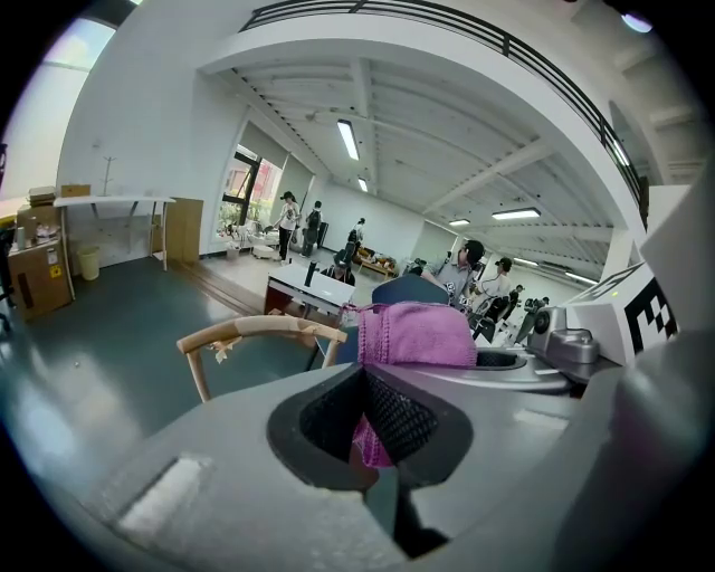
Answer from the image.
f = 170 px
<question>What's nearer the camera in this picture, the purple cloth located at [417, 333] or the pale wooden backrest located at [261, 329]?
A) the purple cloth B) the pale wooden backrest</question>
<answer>A</answer>
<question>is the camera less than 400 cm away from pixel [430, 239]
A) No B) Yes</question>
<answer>A</answer>
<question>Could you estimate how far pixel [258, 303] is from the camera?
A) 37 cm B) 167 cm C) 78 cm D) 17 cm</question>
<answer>B</answer>
